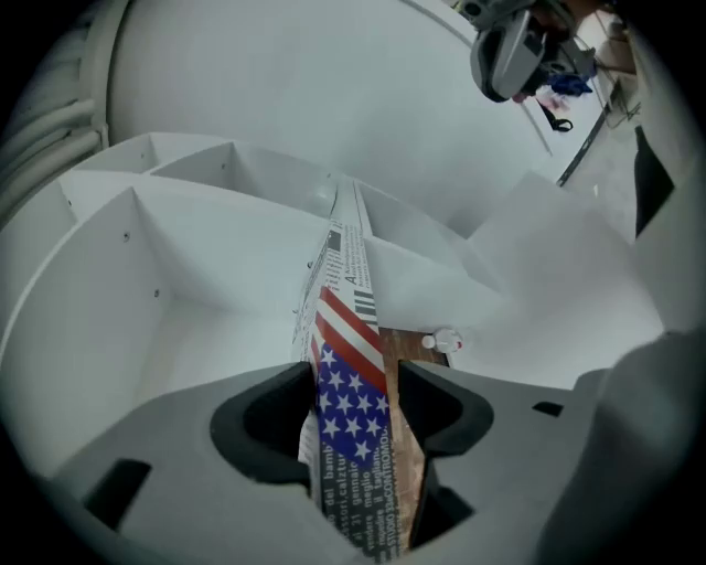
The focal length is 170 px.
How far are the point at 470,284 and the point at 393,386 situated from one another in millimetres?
335

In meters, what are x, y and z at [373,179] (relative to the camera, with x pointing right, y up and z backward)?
(0.083, 0.418, -0.612)

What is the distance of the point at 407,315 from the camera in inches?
14.90

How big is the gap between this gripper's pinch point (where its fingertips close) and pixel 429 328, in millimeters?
412

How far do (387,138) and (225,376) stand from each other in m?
0.822

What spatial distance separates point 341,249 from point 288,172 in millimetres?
368

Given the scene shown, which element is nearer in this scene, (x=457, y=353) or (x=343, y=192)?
(x=343, y=192)

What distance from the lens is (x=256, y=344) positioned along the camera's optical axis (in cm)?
28.0

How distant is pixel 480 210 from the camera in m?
0.631

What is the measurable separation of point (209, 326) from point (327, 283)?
0.311 metres

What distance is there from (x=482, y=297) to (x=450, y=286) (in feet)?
0.474

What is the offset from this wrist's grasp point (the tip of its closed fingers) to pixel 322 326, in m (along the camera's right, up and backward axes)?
(-0.025, 0.029, 0.020)

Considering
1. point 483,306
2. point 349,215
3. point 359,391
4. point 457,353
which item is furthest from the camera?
point 457,353

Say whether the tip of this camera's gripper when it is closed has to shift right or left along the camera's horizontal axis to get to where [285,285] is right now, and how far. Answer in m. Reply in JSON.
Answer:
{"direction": "left", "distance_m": 0.115}

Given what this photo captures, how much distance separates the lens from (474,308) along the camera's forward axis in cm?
39.2

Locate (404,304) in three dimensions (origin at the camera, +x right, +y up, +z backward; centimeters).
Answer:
(10.8, -4.7, -33.9)

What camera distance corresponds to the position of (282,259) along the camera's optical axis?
21.4 centimetres

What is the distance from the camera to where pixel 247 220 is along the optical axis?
166 millimetres

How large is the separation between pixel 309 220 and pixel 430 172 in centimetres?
66.4

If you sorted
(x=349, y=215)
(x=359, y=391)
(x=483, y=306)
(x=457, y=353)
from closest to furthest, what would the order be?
(x=359, y=391) → (x=349, y=215) → (x=483, y=306) → (x=457, y=353)

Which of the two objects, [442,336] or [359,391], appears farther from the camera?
[442,336]

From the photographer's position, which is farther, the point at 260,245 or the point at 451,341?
the point at 451,341

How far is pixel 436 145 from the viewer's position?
1.601ft

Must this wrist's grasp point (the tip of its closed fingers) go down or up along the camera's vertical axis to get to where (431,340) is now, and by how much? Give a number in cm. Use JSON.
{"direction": "down", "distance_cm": 10.0}

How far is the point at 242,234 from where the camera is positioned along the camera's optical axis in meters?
0.178

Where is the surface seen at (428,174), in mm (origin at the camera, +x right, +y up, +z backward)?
(314, 445, -586)

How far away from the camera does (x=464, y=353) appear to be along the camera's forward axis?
1.544ft
